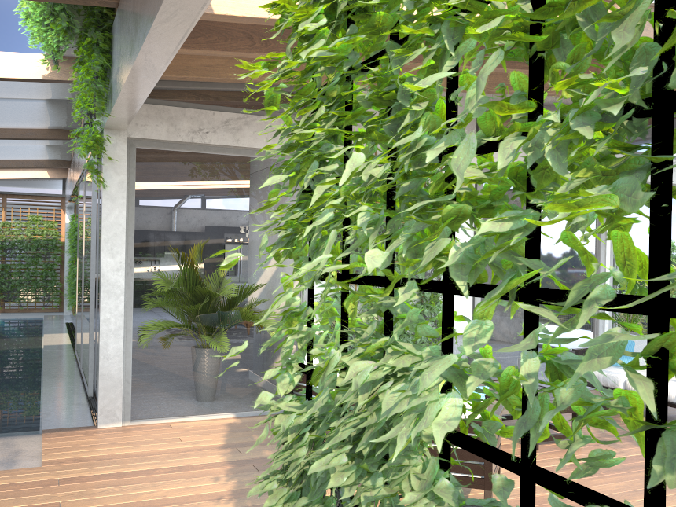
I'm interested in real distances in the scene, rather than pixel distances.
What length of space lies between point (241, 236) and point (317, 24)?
572cm

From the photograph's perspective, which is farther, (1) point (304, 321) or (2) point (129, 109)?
(2) point (129, 109)

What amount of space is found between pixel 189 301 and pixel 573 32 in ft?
20.3

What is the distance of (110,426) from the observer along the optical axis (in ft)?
21.0

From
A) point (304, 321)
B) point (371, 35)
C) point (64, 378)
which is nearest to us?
point (371, 35)

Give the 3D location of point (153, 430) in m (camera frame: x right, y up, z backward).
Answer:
(-1.65, -1.59, -6.31)

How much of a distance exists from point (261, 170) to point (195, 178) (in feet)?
2.17

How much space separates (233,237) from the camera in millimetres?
6888

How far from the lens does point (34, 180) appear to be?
18561 millimetres

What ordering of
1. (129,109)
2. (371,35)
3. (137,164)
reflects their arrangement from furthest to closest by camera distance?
(137,164)
(129,109)
(371,35)

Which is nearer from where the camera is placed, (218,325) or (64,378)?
(218,325)

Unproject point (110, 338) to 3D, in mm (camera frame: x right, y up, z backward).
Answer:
(-2068, -773, -6400)

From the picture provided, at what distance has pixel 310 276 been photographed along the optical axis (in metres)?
1.55

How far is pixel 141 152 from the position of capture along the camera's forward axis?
6.55 metres

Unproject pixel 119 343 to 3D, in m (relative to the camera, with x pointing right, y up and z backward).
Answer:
(-1.99, -0.83, -6.43)

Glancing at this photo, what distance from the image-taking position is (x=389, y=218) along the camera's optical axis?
4.06 feet

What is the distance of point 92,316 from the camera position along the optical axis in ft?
25.8

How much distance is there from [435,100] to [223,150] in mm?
5786

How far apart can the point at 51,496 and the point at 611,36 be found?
479cm

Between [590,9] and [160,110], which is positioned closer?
[590,9]

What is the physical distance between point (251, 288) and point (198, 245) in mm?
679

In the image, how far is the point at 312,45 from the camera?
1.29m

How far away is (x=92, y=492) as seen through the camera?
4.66 metres
